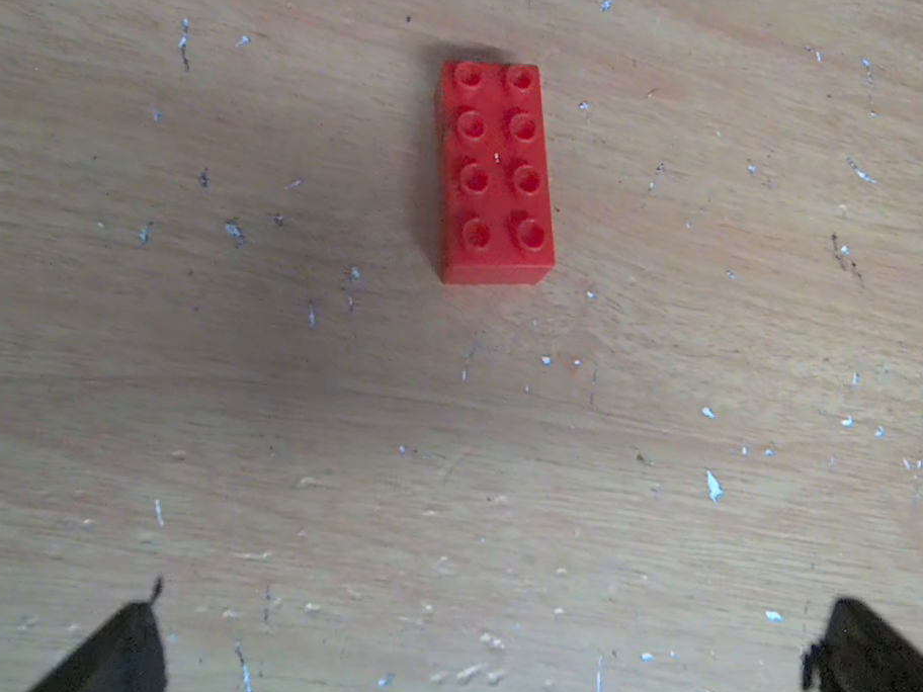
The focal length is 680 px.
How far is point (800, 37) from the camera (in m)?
0.273
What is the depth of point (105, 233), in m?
0.200
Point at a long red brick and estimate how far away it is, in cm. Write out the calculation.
Pixel: (499, 170)
Edges: (494, 62), (499, 284)
Span in pixels = √((499 − 494)² + (284 − 62)²) = 222 px
True span ≈ 6.7 cm
Distance from the camera = focal length × true span / span in pixels = 680 × 6.7 / 222 = 20.5 cm
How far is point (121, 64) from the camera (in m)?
0.214
